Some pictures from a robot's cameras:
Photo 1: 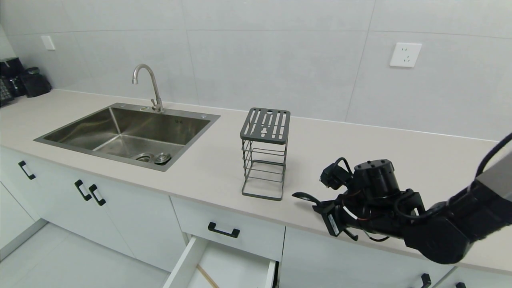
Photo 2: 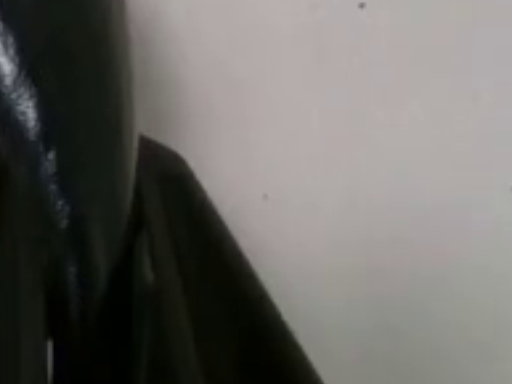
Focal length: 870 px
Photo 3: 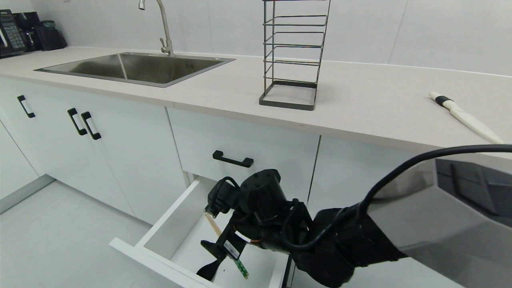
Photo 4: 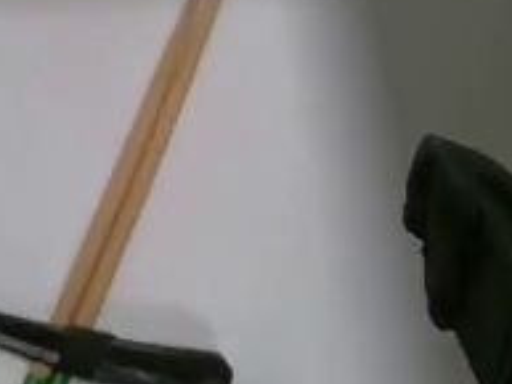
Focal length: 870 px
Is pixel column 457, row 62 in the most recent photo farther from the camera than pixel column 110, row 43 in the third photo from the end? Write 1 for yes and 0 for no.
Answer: 1
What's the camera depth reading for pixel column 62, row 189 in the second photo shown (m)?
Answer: 0.095
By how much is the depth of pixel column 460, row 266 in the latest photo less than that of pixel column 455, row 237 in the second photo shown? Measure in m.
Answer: 0.047
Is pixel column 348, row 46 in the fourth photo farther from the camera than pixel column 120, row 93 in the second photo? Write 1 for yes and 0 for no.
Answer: 1
